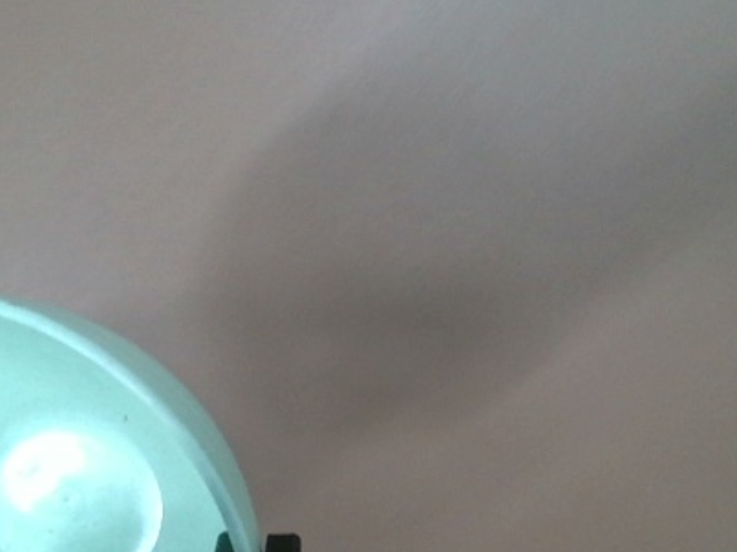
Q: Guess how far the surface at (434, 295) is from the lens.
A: 292 millimetres.
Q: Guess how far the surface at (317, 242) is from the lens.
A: 287 millimetres.
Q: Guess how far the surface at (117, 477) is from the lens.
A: 182 millimetres.
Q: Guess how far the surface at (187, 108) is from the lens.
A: 277 millimetres.
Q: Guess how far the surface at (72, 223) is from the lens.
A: 284 millimetres.
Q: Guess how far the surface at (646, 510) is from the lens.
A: 309 millimetres.
